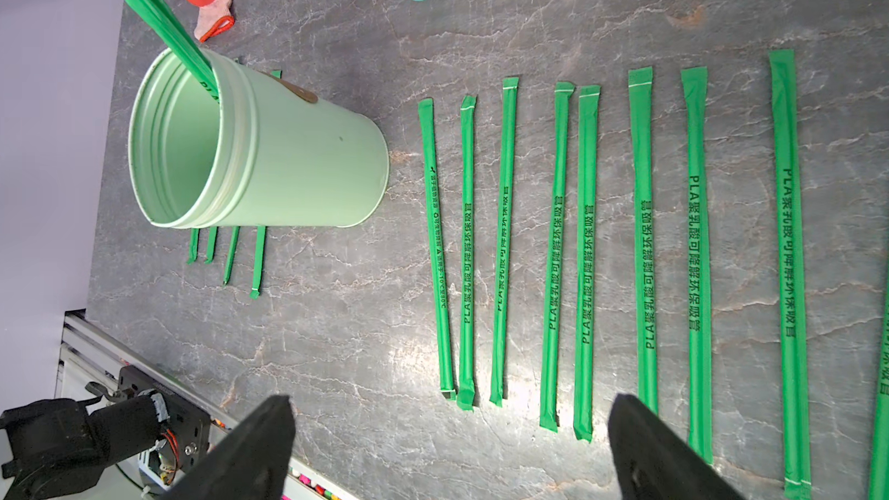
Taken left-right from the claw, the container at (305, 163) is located 4.0 inches left.
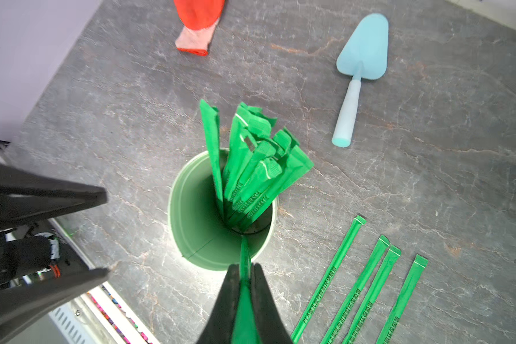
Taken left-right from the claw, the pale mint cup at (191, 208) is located 2.2 inches left.
